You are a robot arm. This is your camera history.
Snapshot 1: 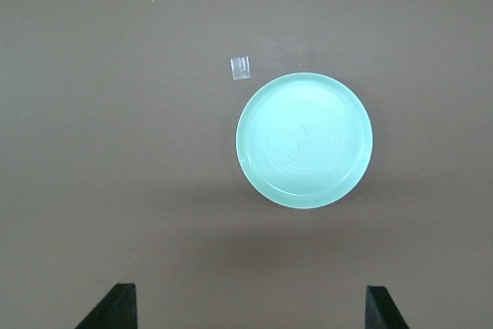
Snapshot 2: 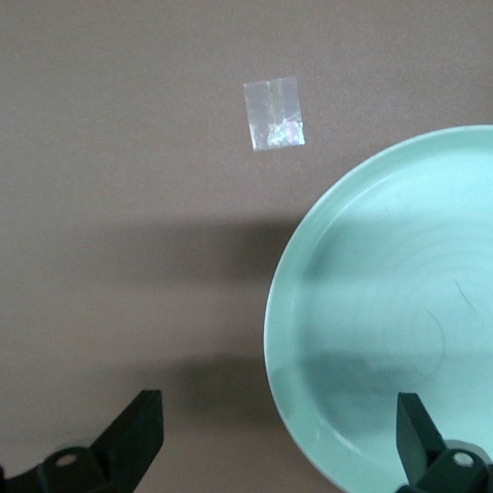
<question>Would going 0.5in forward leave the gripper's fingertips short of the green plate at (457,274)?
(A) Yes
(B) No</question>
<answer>(A)</answer>
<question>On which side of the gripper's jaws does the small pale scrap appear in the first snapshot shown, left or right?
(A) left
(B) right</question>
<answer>(A)</answer>
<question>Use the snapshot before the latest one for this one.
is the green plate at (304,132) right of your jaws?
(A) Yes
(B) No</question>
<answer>(A)</answer>
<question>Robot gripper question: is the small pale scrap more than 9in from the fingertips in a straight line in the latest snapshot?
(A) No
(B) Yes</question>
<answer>(A)</answer>
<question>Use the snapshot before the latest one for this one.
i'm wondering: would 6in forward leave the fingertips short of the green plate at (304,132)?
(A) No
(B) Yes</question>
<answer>(B)</answer>
